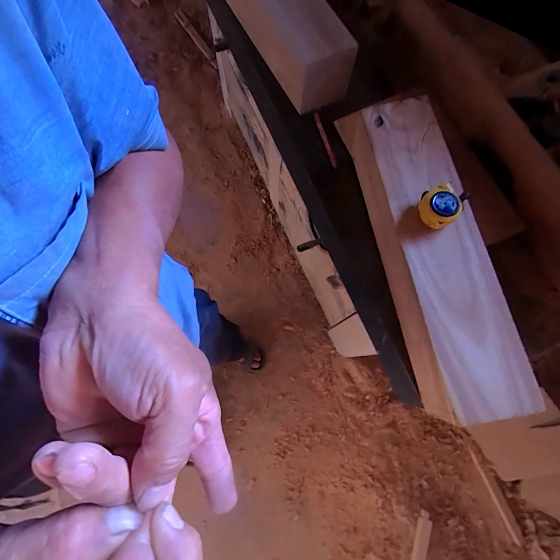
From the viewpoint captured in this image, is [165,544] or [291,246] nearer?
[165,544]

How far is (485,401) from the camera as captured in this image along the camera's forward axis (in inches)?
15.93

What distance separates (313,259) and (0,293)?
1000mm

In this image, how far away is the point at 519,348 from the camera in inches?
16.39

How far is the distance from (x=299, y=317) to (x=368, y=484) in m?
0.69

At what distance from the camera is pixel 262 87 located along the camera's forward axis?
71.8cm

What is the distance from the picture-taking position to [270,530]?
111.8cm

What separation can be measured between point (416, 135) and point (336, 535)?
4.404 feet

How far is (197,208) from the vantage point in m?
1.52

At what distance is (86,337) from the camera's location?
0.16 m

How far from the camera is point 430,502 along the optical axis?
45.33 inches

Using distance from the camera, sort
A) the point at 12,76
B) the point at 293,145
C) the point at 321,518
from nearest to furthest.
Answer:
the point at 12,76 < the point at 293,145 < the point at 321,518

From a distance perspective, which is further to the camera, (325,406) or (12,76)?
(325,406)

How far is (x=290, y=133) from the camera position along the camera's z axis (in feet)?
2.29

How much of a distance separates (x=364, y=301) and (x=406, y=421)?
878mm

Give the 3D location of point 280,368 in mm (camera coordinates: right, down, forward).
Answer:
(3, 380, 1294)

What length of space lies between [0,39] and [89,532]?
230 millimetres

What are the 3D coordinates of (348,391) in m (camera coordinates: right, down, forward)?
(0.284, 0.465, 1.256)

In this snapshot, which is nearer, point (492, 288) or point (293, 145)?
point (492, 288)

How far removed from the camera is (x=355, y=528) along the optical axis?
112.7 centimetres

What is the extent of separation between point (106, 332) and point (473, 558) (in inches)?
62.17

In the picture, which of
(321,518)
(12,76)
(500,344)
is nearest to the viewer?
(12,76)

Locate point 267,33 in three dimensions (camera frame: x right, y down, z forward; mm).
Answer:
(-26, -513, 627)
